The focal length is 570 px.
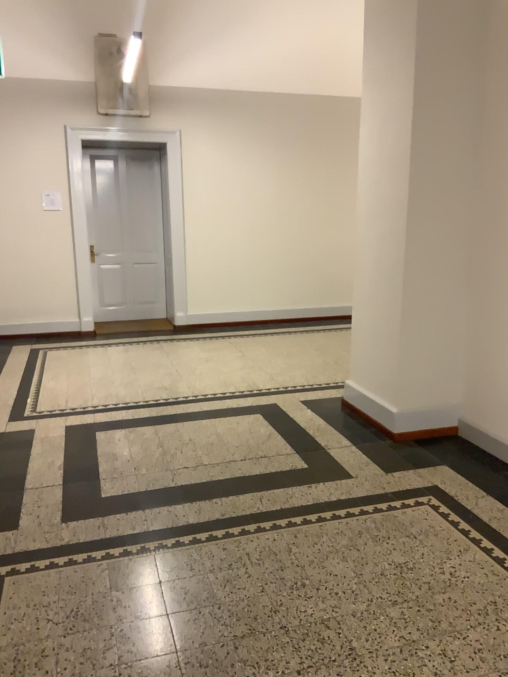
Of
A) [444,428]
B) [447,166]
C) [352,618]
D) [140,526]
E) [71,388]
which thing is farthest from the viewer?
[71,388]

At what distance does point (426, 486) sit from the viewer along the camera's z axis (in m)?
3.12

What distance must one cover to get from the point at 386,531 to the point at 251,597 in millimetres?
795

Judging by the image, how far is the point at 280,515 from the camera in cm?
283

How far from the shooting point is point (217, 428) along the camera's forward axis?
13.0 feet

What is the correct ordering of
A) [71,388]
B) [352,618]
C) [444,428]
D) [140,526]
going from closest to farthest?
1. [352,618]
2. [140,526]
3. [444,428]
4. [71,388]

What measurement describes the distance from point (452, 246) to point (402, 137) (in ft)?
2.48

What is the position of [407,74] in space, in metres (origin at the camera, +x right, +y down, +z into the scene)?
(0.95, -1.58, 3.48)

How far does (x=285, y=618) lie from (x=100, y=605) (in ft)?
2.35

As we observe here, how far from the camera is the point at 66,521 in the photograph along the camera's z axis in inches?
109

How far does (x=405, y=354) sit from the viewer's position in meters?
3.68

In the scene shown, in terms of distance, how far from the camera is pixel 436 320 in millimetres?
3689

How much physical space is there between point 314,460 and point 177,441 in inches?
36.4

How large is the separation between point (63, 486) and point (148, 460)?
533mm

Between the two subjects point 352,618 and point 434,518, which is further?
point 434,518

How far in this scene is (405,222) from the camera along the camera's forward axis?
356 centimetres

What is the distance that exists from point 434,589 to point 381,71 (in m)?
2.98

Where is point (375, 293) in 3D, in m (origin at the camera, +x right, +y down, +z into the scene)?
(0.86, -0.26, 3.94)

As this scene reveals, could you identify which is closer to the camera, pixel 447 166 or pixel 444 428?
pixel 447 166

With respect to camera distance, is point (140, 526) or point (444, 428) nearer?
point (140, 526)

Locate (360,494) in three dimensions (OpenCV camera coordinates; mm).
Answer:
(573, 876, 3027)

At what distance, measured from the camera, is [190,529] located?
271cm

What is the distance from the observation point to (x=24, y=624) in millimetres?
2102
